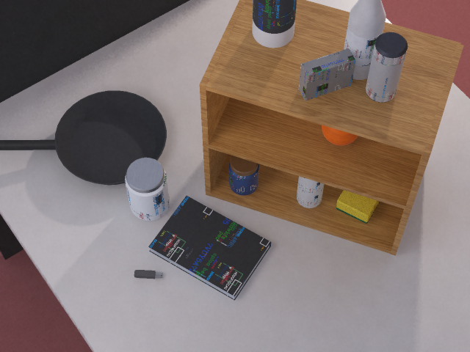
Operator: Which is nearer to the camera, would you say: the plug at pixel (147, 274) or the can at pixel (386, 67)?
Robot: the can
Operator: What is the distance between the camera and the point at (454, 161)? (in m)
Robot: around 2.01 meters
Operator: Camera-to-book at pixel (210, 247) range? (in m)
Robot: around 1.89 meters
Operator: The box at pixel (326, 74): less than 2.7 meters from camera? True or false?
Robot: true
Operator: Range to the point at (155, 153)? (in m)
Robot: around 2.01 meters
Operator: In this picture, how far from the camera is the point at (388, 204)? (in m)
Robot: around 1.95 meters
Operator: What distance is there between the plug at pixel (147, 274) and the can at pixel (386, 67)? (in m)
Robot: around 0.66 meters
